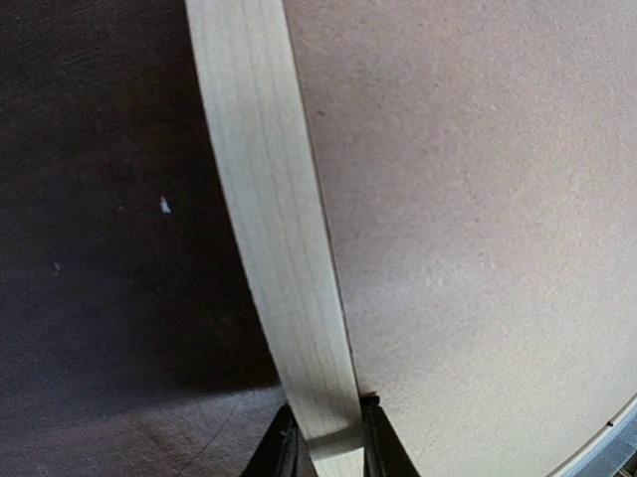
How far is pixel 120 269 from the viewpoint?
80mm

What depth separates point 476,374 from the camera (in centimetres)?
10.7

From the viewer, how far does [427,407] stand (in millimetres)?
107

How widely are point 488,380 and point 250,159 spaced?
0.113m

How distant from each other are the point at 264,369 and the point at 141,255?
52 mm

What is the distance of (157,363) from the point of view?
9.1 cm

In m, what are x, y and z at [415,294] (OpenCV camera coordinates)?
(0.025, 0.013, 0.090)

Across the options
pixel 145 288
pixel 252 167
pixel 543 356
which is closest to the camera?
pixel 252 167

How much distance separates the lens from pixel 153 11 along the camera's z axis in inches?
2.48

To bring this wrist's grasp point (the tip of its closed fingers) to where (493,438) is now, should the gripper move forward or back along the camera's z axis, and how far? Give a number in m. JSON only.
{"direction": "forward", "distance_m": 0.036}

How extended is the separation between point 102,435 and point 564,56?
0.709 ft

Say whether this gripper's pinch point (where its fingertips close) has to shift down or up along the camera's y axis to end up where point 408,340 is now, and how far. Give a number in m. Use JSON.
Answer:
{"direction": "up", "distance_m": 0.026}

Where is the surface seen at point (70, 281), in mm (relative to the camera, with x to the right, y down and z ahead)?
(-74, 10, 76)

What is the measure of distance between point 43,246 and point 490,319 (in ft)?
0.458

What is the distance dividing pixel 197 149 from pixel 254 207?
0.029 meters

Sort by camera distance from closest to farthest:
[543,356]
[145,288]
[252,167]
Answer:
[252,167] < [145,288] < [543,356]

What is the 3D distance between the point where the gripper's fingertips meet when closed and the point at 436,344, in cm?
4.1

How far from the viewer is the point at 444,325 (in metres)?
0.096

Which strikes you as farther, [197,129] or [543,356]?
[543,356]

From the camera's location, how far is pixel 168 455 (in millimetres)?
103

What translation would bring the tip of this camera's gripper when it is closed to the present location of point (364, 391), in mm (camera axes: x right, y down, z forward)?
(11, -9, 3)

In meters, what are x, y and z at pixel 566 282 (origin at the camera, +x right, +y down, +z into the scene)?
(0.097, 0.014, 0.111)

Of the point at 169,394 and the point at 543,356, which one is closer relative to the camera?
the point at 169,394

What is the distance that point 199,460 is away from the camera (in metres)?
0.107

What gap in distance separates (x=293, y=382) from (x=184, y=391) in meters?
0.044

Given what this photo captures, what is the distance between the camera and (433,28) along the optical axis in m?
0.070

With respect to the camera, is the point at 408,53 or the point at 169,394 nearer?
the point at 408,53
